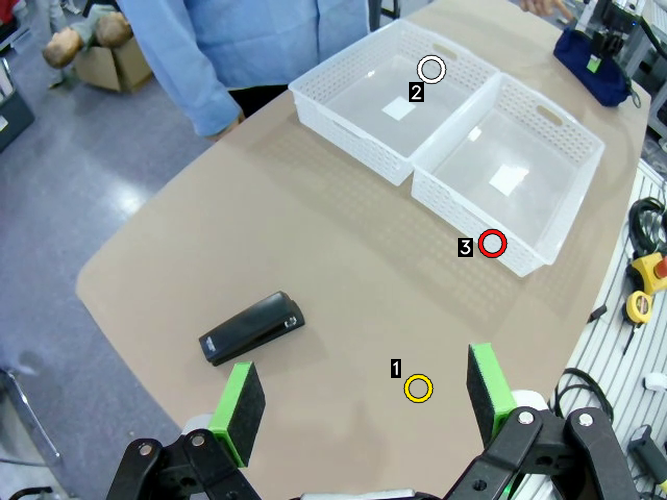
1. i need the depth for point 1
41.3 centimeters, roughly.
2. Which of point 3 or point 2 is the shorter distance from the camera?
That's point 3.
